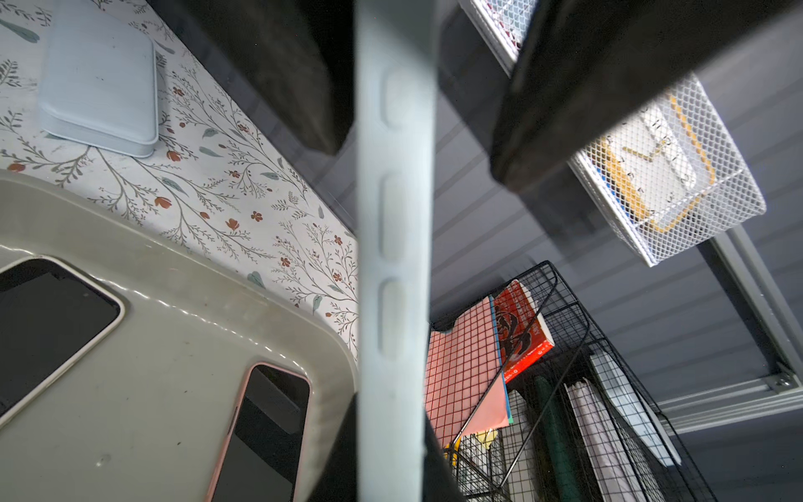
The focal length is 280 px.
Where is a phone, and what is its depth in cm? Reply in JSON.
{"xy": [260, 457], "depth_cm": 25.4}
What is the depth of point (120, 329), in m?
0.234
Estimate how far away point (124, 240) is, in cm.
21.7
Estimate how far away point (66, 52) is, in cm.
29.4
